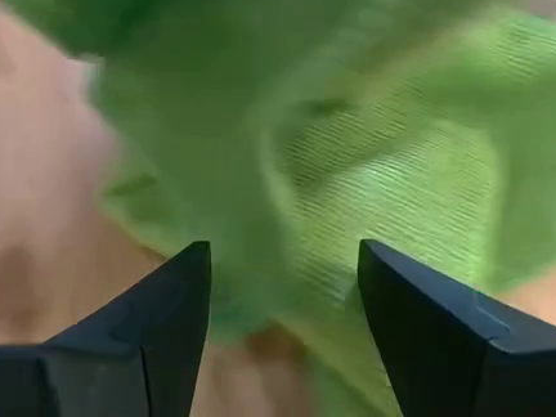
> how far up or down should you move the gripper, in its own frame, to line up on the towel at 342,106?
3.4 cm up
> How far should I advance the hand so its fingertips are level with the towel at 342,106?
3.1 cm
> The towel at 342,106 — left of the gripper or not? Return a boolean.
False
